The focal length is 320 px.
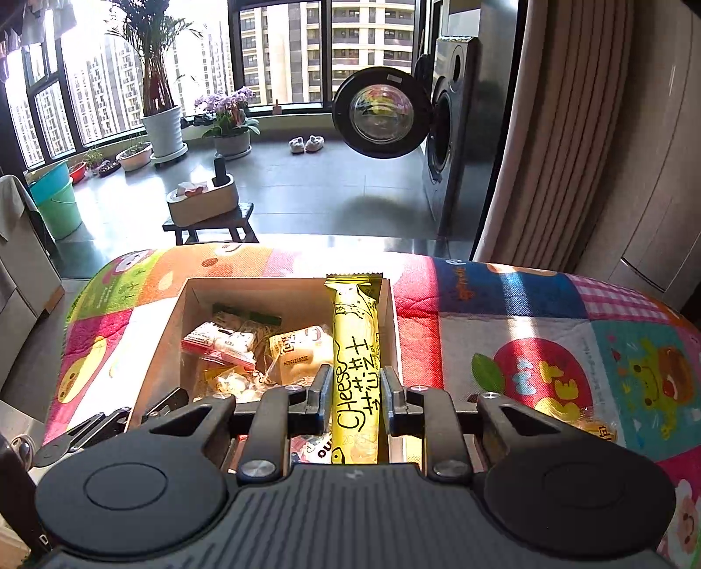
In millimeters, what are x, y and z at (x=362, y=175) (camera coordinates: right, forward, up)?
(34, 1772, 671)

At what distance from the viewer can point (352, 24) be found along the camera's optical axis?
5.590ft

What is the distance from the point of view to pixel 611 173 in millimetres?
582

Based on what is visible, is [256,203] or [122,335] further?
[256,203]

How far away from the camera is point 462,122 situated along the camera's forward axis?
980 millimetres

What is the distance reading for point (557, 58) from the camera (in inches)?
17.61

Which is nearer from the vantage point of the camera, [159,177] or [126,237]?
[126,237]

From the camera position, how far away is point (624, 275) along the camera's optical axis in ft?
1.841

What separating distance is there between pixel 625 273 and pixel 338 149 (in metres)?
1.902

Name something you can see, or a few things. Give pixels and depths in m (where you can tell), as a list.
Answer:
- tissue box (202,201): 0.947 m
- long yellow cheese stick packet (355,350)
- small yellow wrapped snack (598,429)
- mat (548,333): 0.324 m
- open door (381,114): 1.470 m
- open cardboard box (193,293): 0.292 m

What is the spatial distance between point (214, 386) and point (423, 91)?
1572 millimetres

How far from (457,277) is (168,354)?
1.039 ft

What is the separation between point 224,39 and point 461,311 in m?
2.589

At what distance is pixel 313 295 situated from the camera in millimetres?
294

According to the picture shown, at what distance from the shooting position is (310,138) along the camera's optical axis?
6.681 feet

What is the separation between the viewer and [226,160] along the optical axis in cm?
199.2

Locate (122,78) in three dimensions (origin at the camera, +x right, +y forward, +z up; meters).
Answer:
(-2.067, 1.837, 1.905)

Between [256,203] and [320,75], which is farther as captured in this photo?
[320,75]
